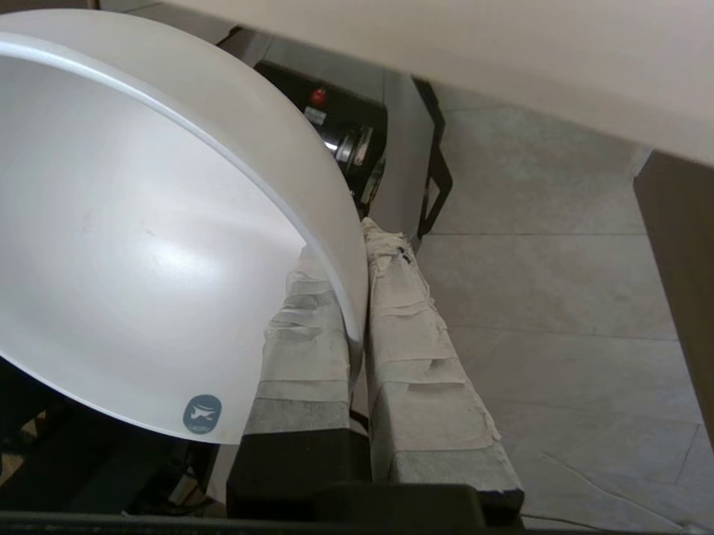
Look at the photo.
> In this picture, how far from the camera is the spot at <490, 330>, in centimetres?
150.5 centimetres
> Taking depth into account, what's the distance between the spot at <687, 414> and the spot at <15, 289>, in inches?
71.5 inches
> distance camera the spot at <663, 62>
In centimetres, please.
14.6 centimetres
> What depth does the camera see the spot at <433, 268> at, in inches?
55.1 inches
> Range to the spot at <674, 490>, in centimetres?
179.5 centimetres
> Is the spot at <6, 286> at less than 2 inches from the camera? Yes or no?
No
